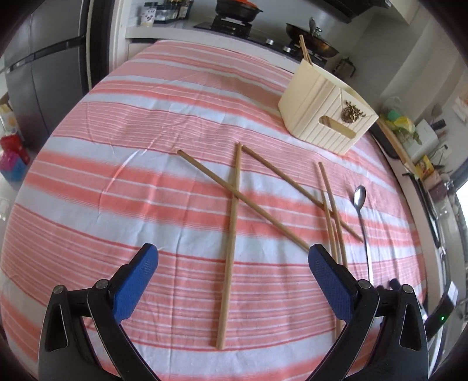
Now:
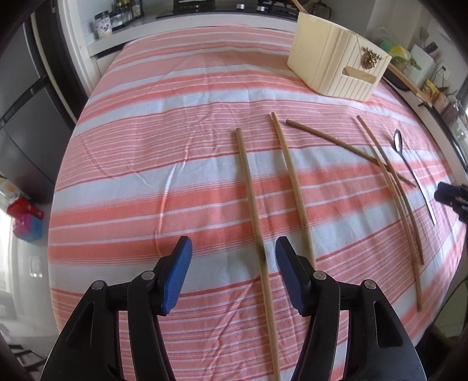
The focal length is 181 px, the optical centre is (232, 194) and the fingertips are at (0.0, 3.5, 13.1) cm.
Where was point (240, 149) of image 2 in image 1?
[190, 154]
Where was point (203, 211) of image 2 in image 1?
[141, 187]
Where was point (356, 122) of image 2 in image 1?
[316, 167]
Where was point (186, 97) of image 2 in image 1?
[174, 104]
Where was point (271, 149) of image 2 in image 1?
[216, 162]
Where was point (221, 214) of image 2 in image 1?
[153, 194]
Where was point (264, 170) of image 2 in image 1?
[202, 176]
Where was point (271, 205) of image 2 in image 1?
[193, 202]
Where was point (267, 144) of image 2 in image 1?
[215, 158]
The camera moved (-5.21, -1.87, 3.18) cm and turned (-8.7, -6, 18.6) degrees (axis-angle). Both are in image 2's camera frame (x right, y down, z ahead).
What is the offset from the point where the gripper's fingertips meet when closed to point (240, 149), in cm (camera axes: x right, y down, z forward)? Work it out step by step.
Same point in image 1: (190, 154)
Lens distortion: small
With the camera's turn undone = (190, 154) rotated by (8.7, 6, -18.6) degrees = (193, 139)
Shift in x = 193 - 240 = -47 px
Pixels from centre = 193 - 232 = -39 px
Depth = (focal length × move right - pixels from centre × move ahead) / shift = (181 × (-5.21) - (-39) × 3.18) / (-47) = (-943.01 - (-124.02)) / (-47) = -818.99 / (-47) = 17.4 cm
Right of the camera = (x - centre x) × depth / focal length = (240 - 232) × 17.4 / 181 = 0.8 cm
Down from the camera = (y - centre y) × depth / focal length = (149 - 194) × 17.4 / 181 = -4.3 cm
From the fingertips = (right, down, depth) - fingertips = (0.8, -4.3, 17.4) - (0.0, 3.5, 13.1) = (0.8, -7.8, 4.3) cm
If I closed now, would that point be between the fingertips? no
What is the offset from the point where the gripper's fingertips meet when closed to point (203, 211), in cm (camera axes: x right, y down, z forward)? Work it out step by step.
Same point in image 1: (141, 187)
Lens distortion: too large to triangulate
Depth by eye ≈ 14.1 cm
Right of the camera = (x - centre x) × depth / focal length = (203 - 232) × 14.1 / 181 = -2.3 cm
Down from the camera = (y - centre y) × depth / focal length = (211 - 194) × 14.1 / 181 = 1.3 cm
From the fingertips = (right, down, depth) - fingertips = (-2.3, 1.3, 14.1) - (0.0, 3.5, 13.1) = (-2.3, -2.2, 1.0) cm
If I closed now, would that point be between the fingertips? no
